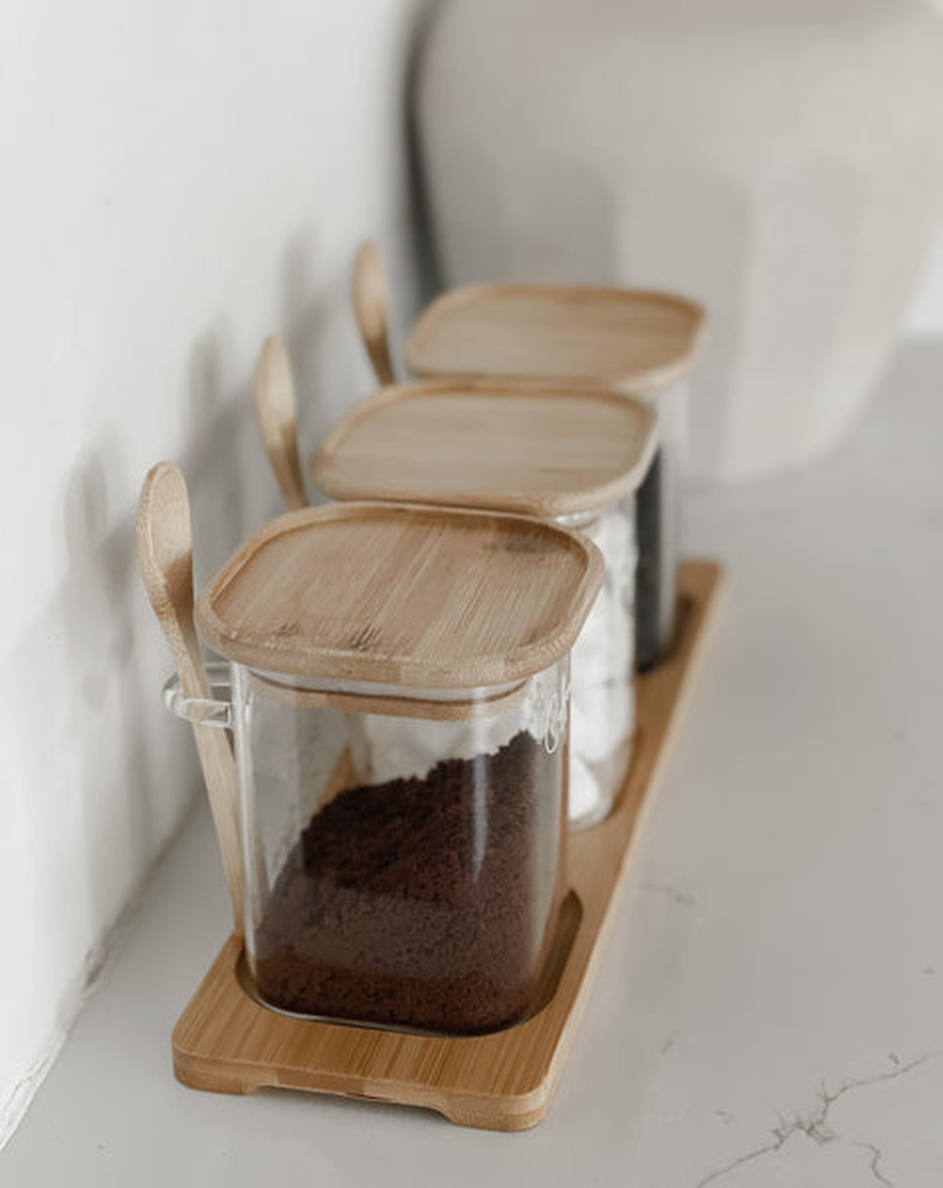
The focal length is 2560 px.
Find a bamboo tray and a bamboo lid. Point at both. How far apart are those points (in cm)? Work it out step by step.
Bamboo tray: at (462, 1064), depth ≈ 61.1 cm
Bamboo lid: at (403, 594), depth ≈ 60.7 cm
Gap across the image ≈ 11.3 cm
Depth gap = 61.1 - 60.7 = 0.4 cm
Total distance = sqrt(gap across the image^2 + depth gap^2) = sqrt(11.3^2 + 0.4^2) = 11.3 cm
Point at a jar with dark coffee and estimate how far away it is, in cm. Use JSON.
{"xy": [401, 757], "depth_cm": 65.1}
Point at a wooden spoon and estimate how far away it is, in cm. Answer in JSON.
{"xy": [185, 648], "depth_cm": 61.1}
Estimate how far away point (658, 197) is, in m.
0.88
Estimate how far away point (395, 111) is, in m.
0.91
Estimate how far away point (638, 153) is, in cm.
86.8
